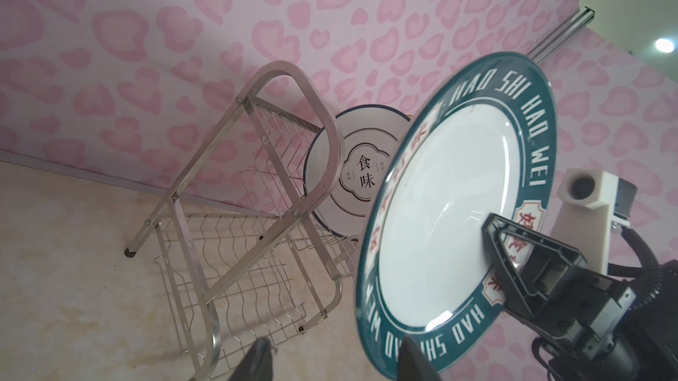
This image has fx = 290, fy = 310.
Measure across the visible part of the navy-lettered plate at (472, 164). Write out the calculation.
Actual span ≈ 19.3 cm
Edges: (382, 373), (527, 58)
Span in the image = √((527 - 382)² + (373 - 58)²) = 347 px
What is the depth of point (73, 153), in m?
0.502
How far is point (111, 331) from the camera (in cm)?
40.2
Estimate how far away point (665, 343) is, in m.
0.227
